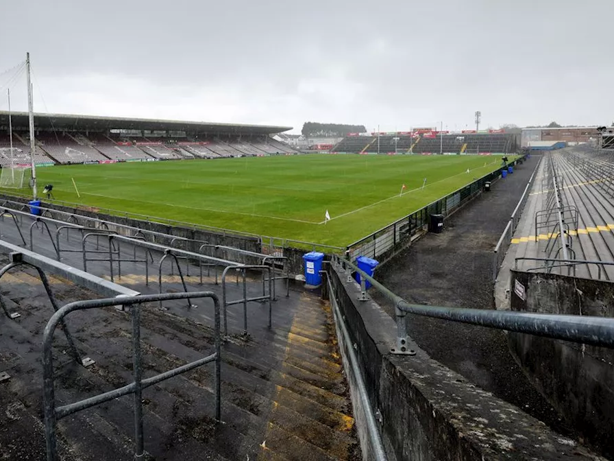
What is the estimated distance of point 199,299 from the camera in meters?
9.47

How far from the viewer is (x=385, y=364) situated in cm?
406

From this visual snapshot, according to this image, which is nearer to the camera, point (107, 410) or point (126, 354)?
point (107, 410)

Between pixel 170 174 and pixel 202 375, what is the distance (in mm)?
48158

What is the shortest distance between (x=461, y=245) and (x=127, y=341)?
641 inches

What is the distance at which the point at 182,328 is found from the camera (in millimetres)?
6615

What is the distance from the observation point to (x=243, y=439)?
4.08 metres

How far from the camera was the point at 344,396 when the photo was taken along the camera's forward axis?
5.28m

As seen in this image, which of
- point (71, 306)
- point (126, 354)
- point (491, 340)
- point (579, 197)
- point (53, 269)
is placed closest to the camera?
point (71, 306)

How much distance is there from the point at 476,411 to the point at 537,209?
75.1ft

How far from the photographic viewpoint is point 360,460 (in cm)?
406

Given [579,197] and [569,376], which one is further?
[579,197]

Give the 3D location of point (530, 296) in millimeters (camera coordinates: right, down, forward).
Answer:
(4481, 1334, 9768)

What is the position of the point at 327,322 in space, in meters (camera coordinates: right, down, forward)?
(0.38, 1.72, 8.90)

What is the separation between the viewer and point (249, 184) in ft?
136

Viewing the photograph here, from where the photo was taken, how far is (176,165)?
64.8 m

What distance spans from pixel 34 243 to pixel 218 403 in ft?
37.8

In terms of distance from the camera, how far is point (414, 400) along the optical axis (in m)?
3.46

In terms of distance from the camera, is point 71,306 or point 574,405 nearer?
point 71,306

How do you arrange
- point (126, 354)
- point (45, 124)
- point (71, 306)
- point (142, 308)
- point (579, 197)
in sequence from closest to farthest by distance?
point (71, 306) → point (126, 354) → point (142, 308) → point (579, 197) → point (45, 124)

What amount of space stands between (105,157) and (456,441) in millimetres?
82185

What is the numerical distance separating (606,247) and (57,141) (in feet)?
268

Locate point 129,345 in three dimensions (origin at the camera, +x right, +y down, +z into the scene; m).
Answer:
(-2.16, 1.39, 5.58)
